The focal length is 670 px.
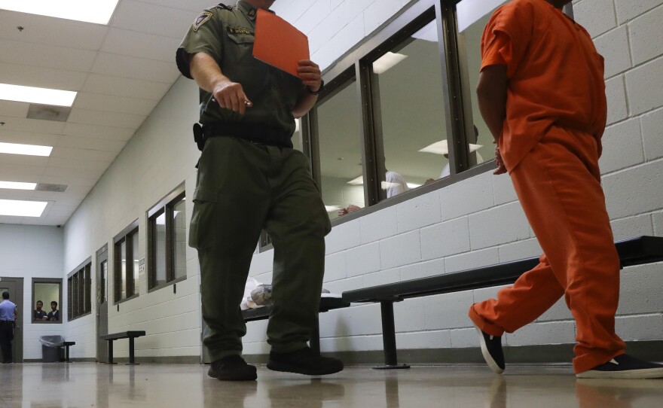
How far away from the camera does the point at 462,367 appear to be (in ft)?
10.0

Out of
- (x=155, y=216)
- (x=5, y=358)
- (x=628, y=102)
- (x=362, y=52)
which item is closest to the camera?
(x=628, y=102)

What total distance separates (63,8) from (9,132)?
377 cm

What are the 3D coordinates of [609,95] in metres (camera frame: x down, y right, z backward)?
(-0.44, 1.12, -2.70)

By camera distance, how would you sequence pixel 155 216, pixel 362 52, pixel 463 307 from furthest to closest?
pixel 155 216, pixel 362 52, pixel 463 307

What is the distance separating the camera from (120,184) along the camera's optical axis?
10.5m

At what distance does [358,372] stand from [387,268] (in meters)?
1.19

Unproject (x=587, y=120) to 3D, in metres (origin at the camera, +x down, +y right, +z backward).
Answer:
(-0.24, 0.73, -1.91)

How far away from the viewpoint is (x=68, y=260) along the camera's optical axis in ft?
49.5

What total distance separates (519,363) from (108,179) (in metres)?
9.54

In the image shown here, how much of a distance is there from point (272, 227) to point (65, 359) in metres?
13.7

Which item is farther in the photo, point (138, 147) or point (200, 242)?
point (138, 147)

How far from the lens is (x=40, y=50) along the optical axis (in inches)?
268

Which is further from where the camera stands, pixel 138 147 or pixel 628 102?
pixel 138 147

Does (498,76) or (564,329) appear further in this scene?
(564,329)

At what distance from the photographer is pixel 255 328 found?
229 inches

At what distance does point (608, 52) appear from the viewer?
8.87ft

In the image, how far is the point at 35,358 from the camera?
1510 cm

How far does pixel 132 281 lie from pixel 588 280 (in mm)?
9013

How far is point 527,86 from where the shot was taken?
1.95 m

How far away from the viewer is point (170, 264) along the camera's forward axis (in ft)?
26.4

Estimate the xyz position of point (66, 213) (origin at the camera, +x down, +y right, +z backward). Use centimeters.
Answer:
(20, -572, -1445)

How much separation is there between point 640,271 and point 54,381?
2.62m
